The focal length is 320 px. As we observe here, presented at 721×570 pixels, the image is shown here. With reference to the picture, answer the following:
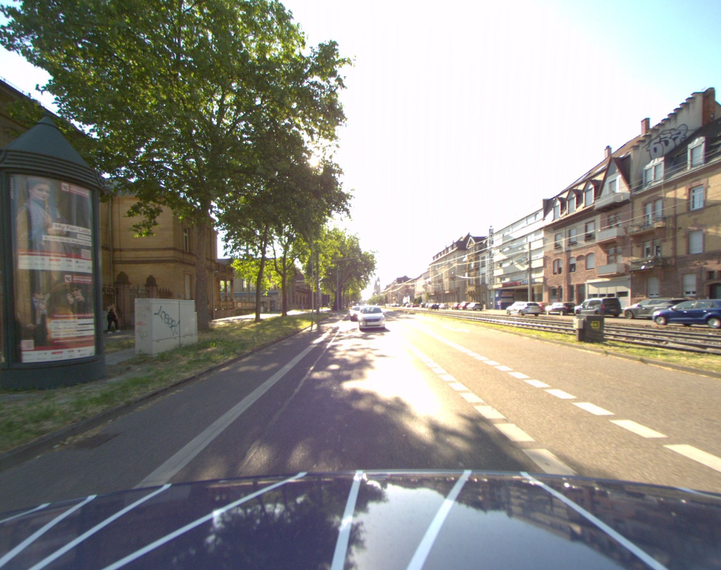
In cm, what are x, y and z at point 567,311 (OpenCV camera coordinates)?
(2188, 295, 3381)

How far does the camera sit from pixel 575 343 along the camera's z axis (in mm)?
10372

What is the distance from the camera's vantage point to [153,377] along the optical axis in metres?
6.89

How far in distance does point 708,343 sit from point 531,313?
19539 mm

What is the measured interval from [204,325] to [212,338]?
2471 mm

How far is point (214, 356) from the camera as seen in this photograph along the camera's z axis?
389 inches

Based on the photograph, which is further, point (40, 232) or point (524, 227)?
point (524, 227)

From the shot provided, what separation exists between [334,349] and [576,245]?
1539 inches

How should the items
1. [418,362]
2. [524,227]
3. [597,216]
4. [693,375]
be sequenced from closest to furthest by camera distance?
[693,375], [418,362], [597,216], [524,227]

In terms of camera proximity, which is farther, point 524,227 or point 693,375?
point 524,227

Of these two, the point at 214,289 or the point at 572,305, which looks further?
the point at 572,305

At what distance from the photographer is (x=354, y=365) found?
8.74 meters

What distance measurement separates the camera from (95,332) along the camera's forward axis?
6545mm

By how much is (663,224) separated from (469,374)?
32330 millimetres

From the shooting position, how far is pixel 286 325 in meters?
23.0

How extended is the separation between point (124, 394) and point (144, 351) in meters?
3.62

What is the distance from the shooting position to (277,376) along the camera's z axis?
7.67m

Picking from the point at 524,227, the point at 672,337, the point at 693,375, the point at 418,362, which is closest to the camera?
the point at 693,375

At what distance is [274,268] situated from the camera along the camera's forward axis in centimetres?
3704

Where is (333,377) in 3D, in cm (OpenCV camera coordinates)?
(-64, 219, 736)

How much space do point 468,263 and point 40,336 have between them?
75506mm

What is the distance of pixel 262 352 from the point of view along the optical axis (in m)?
11.8

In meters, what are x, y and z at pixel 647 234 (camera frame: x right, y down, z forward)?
(26.19, -4.46, 29.71)
